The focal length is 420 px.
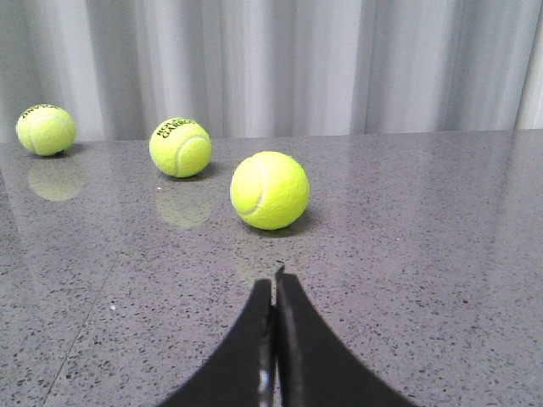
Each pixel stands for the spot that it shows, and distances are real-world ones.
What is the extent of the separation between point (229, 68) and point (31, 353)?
484 millimetres

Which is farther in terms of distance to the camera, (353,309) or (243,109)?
(243,109)

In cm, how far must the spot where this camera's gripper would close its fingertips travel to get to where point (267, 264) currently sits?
19.1

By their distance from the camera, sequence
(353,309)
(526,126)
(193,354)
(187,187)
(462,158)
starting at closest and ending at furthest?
(193,354) < (353,309) < (187,187) < (462,158) < (526,126)

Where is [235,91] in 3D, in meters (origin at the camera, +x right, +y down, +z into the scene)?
(-0.051, -0.154, 0.634)

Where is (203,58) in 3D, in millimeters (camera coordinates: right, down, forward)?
(-96, -199, 614)

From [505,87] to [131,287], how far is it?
2.107 feet

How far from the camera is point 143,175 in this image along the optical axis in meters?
0.48

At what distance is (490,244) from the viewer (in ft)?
1.10

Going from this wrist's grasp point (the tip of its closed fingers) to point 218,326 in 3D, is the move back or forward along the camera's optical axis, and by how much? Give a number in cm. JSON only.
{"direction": "forward", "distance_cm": 12.8}

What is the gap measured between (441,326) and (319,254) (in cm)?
10.1

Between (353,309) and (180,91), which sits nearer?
(353,309)

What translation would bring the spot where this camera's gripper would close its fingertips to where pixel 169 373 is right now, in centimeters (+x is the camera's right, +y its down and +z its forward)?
(-5.3, 5.9, 9.6)

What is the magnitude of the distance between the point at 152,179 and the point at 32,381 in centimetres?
28.3

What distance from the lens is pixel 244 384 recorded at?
6.7cm

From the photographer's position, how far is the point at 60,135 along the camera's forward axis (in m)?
0.53

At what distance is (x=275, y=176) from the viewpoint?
0.33 meters

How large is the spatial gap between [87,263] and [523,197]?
0.41 metres

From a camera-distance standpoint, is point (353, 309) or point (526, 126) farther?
point (526, 126)

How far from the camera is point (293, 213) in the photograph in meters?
0.34

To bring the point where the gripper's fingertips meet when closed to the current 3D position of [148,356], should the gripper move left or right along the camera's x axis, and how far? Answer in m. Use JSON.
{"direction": "left", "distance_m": 0.067}

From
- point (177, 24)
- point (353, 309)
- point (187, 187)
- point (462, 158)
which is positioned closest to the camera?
point (353, 309)

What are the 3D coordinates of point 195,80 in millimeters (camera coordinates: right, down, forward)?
(-109, -167, 621)

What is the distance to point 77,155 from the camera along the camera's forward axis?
0.56 metres

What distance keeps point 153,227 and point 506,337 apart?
0.27 meters

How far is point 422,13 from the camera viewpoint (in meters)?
0.61

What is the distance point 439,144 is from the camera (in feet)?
2.00
